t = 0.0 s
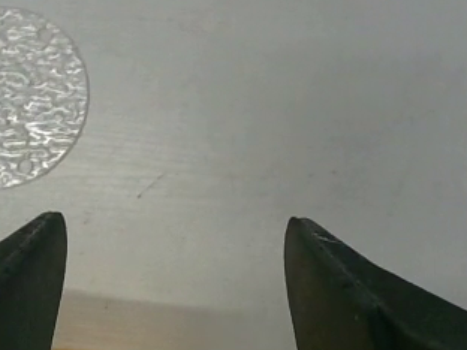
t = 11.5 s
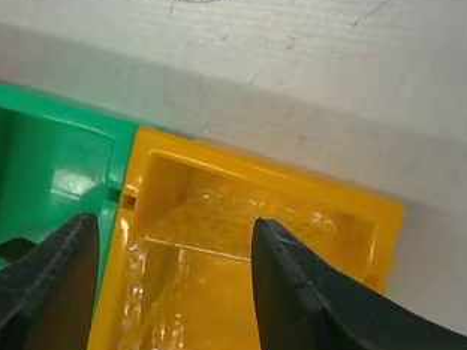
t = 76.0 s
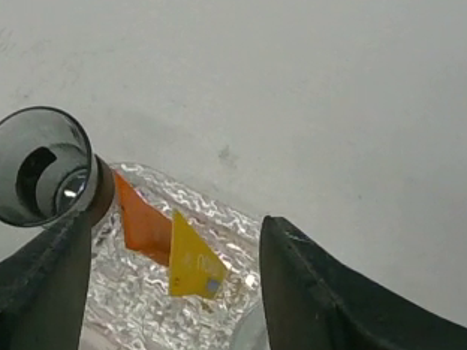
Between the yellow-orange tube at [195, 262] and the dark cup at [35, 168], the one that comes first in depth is the yellow-orange tube.
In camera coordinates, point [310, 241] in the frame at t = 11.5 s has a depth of 317 mm.
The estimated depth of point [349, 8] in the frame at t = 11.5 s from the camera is 312 mm.
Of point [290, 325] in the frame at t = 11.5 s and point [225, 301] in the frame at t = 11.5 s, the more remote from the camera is point [225, 301] in the frame at t = 11.5 s.
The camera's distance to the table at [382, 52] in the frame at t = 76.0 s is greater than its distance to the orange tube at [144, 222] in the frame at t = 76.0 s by 149 mm.
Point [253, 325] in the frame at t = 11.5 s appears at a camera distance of 344 mm.
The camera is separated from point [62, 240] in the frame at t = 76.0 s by 119 mm.
